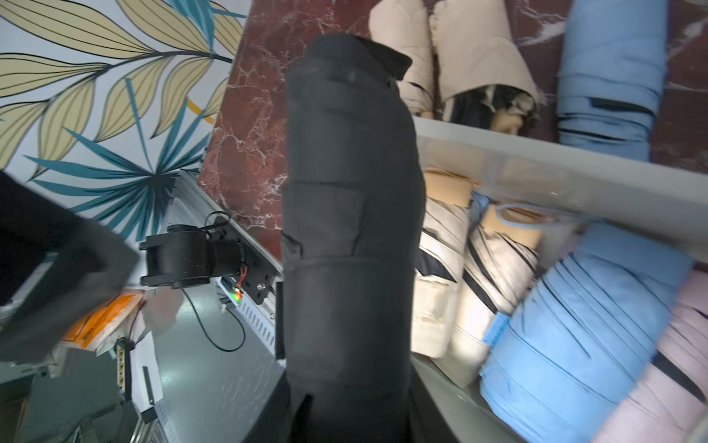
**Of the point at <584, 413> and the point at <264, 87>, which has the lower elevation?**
point at <264, 87>

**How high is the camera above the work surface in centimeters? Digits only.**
31.7

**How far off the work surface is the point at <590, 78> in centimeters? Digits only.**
3.8

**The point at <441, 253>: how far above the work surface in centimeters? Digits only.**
7.9

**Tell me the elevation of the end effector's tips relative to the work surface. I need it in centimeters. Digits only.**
23.1

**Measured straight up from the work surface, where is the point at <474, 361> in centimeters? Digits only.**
4.3

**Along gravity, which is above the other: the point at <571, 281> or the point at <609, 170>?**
point at <609, 170>

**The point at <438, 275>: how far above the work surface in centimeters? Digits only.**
7.8

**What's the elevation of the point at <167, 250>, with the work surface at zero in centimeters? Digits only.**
14.2

